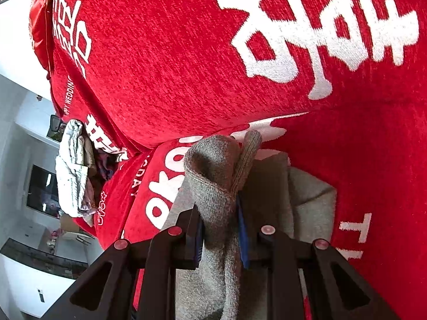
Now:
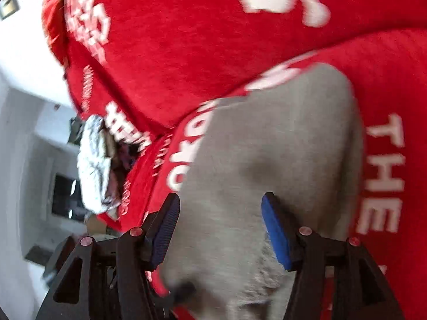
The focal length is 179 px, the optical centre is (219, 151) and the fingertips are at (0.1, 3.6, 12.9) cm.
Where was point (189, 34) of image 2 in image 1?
[174, 82]
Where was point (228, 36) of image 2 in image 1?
[217, 94]
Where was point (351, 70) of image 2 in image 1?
[340, 138]
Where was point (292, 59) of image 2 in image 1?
[282, 117]
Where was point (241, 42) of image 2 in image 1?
[230, 101]
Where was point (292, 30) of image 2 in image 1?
[289, 98]
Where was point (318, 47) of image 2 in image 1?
[312, 110]
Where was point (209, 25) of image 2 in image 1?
[197, 79]
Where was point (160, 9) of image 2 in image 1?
[147, 46]
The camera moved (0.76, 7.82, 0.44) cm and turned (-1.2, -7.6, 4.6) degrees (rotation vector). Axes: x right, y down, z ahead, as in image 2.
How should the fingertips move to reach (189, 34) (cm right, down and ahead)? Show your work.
Match in image 1: (174, 82)
Lens distortion: too large to triangulate
Estimated depth ~ 21.6 cm
Right of the camera ~ -4.5 cm
Down from the camera ~ -17.0 cm
Offset = (right, down, depth) - fingertips = (-4.5, -17.0, 21.6) - (0.1, 3.6, 12.9) = (-4.6, -20.6, 8.7) cm
Between the fingers? no
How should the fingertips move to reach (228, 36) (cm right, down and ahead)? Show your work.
Match in image 1: (217, 94)
Lens distortion: too large to triangulate
Estimated depth ~ 20.2 cm
Right of the camera ~ 1.1 cm
Down from the camera ~ -15.4 cm
Offset = (right, down, depth) - fingertips = (1.1, -15.4, 20.2) - (0.1, 3.6, 12.9) = (1.0, -19.0, 7.3) cm
Between the fingers? no
